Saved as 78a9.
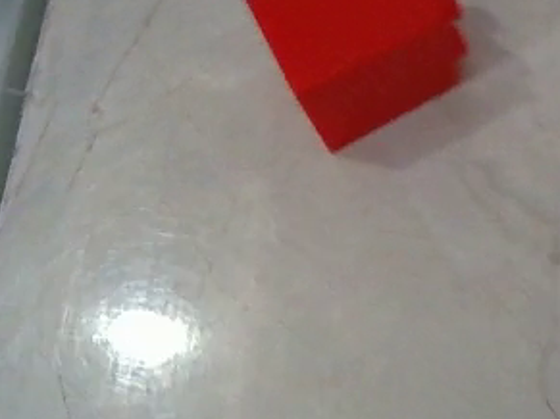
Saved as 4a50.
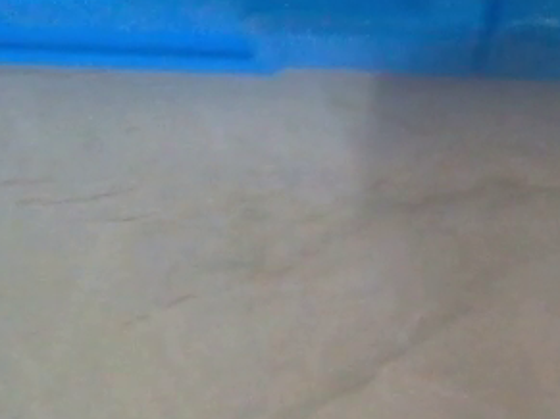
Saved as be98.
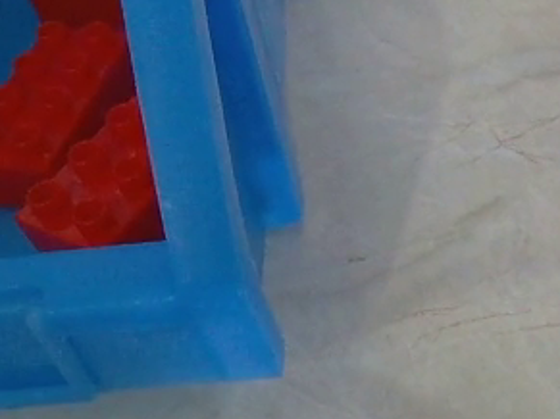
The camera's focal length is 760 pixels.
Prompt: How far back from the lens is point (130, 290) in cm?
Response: 14.1

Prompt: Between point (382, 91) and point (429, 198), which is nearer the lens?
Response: point (429, 198)

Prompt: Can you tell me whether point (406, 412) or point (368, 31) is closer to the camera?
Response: point (406, 412)

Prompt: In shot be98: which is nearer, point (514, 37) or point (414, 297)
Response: point (414, 297)

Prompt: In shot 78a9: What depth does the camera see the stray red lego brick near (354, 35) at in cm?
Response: 17.2

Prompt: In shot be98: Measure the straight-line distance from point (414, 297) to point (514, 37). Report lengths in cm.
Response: 11.2

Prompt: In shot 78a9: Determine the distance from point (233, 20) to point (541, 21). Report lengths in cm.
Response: 8.6

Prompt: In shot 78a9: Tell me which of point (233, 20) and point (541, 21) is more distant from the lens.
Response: point (233, 20)

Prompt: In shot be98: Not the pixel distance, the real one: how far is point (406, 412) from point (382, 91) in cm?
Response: 11.6

